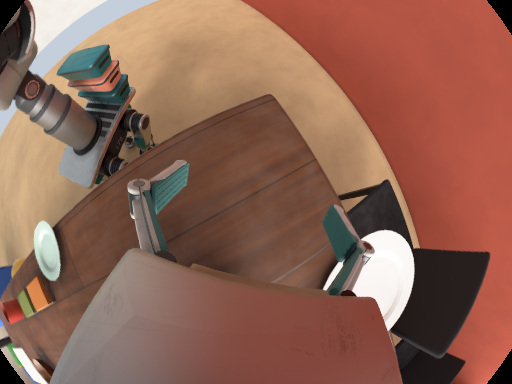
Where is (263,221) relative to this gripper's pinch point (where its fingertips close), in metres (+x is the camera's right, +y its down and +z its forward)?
(0.009, 0.047, 0.125)

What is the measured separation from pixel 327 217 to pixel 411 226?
1.823 meters

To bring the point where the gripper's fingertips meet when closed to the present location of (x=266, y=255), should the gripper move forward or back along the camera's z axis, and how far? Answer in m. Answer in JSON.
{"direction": "forward", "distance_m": 0.116}

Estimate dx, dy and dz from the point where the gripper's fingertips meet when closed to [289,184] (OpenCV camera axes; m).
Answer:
(0.055, -0.015, 0.139)

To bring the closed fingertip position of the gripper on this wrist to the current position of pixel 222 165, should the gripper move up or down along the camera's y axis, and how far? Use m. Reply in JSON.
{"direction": "up", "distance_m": 0.047}

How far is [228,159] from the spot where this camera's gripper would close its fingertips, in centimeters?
15.4

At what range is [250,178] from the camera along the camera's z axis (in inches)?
12.02

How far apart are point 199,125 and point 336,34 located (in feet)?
5.225

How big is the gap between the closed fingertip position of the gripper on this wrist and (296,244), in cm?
16.7

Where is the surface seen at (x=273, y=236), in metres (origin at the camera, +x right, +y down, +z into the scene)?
(0.029, 0.074, 0.295)

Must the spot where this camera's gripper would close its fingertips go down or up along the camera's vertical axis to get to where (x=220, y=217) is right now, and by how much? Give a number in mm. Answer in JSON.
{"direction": "down", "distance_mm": 40}

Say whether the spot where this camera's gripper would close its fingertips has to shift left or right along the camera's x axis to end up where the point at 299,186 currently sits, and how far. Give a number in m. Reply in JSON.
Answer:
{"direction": "right", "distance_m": 0.073}

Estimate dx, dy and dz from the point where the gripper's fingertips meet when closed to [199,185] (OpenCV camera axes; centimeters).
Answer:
(-9.8, -1.3, 12.1)

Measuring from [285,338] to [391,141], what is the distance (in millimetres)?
1678

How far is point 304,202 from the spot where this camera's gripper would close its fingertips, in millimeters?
161

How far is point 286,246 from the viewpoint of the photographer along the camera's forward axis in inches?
11.61

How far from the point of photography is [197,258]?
27.5 centimetres

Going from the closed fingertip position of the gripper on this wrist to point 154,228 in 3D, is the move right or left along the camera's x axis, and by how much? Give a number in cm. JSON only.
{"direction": "left", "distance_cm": 5.4}

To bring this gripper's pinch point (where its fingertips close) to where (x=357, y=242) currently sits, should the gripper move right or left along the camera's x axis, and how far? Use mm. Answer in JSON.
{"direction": "right", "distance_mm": 78}

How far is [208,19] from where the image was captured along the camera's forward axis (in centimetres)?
137.9
